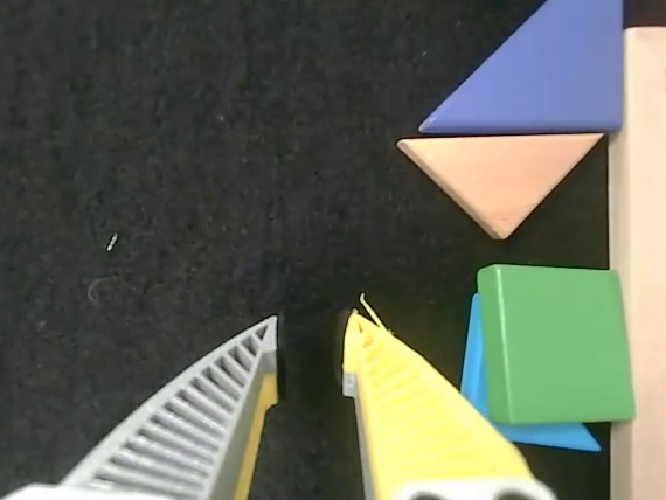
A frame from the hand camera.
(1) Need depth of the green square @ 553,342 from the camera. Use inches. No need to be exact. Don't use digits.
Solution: Five inches
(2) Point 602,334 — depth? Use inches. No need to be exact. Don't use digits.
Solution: Five inches
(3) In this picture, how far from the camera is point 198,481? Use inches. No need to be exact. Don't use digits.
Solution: Three inches
